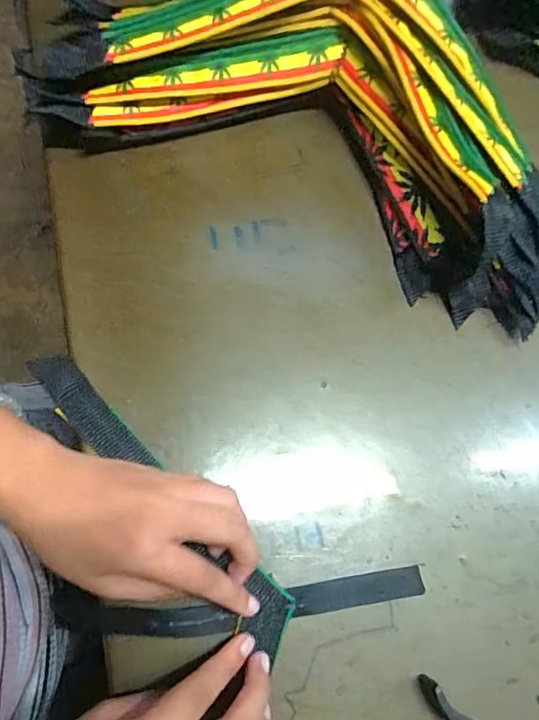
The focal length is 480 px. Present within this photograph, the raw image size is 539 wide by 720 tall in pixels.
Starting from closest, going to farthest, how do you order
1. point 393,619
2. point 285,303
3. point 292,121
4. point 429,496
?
point 393,619
point 429,496
point 285,303
point 292,121

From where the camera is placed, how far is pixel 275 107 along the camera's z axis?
0.362 meters

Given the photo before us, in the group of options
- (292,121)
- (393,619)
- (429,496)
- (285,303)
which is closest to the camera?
(393,619)

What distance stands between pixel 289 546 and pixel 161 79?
1.021ft

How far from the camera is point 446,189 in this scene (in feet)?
1.063

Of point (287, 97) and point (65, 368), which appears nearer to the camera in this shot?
point (65, 368)

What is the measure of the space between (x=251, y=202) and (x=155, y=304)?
0.323ft

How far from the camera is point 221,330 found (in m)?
0.326

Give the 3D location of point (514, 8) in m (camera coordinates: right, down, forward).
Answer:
(0.168, -0.241, 0.393)

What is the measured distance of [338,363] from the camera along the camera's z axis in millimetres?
325

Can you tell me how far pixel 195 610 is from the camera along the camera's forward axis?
0.826ft

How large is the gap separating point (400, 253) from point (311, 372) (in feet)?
0.332

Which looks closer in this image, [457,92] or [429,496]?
[429,496]

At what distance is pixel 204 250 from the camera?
0.339 m

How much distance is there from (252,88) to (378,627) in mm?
352

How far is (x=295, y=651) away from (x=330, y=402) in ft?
0.496

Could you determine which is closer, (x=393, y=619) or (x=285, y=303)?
(x=393, y=619)

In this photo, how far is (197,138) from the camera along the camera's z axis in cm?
36.0

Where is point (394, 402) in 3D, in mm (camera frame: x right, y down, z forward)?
(80, 30, 322)

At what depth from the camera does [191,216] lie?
0.345m

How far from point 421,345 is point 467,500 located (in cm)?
10.4

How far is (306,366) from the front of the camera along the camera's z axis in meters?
0.322

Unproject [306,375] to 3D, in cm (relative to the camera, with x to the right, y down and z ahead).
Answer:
(2.3, 1.1, 31.8)
